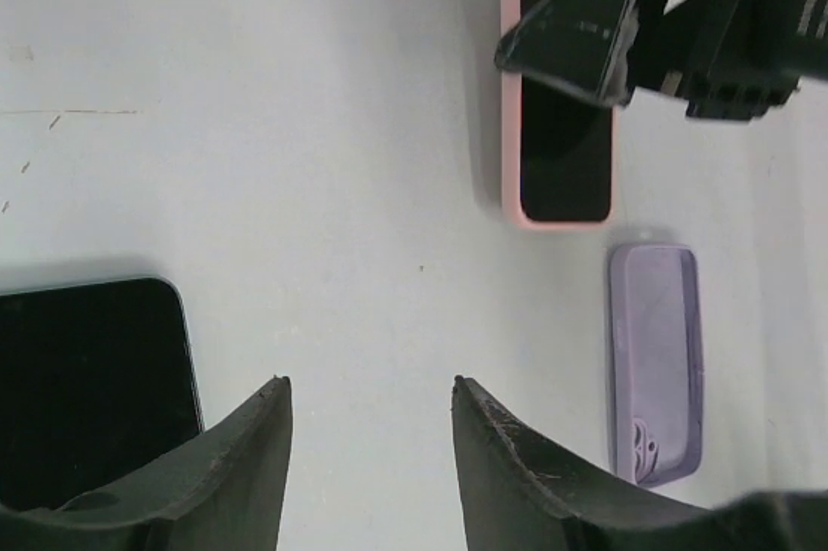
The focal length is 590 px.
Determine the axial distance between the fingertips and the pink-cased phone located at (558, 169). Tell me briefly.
Around 16.3 cm to go.

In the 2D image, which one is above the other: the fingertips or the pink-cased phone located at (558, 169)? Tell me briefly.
The pink-cased phone located at (558, 169) appears above the fingertips in the 2D image.

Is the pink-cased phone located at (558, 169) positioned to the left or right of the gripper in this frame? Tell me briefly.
Should be right.

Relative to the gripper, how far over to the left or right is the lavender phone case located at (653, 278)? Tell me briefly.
From here, 17.8 cm to the right.

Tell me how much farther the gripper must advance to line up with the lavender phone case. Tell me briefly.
Roughly 17.6 cm.

